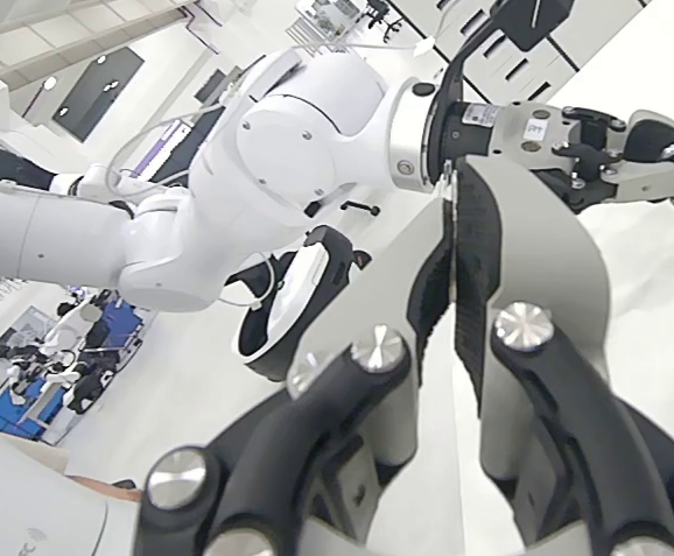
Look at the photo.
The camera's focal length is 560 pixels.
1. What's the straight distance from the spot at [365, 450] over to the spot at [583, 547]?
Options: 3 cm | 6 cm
3 cm
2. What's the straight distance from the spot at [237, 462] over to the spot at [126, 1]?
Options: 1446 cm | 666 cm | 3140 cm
666 cm
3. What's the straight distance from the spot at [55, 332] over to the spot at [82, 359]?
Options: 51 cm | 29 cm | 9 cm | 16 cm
29 cm
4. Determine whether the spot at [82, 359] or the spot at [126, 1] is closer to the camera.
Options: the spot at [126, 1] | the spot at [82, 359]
the spot at [82, 359]
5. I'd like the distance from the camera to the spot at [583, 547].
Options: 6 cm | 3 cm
6 cm
